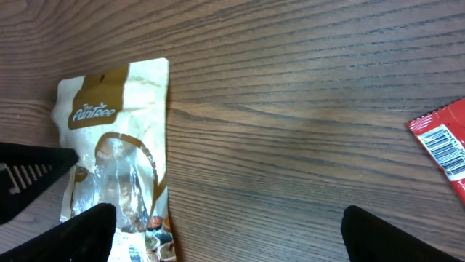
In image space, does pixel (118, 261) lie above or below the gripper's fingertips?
below

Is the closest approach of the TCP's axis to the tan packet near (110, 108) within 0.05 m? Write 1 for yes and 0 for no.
0

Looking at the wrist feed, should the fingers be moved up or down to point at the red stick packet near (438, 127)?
up

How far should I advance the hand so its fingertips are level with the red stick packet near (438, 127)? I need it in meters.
0.066 m

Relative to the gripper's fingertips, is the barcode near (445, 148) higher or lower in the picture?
higher

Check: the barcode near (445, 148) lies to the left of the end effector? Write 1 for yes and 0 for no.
0

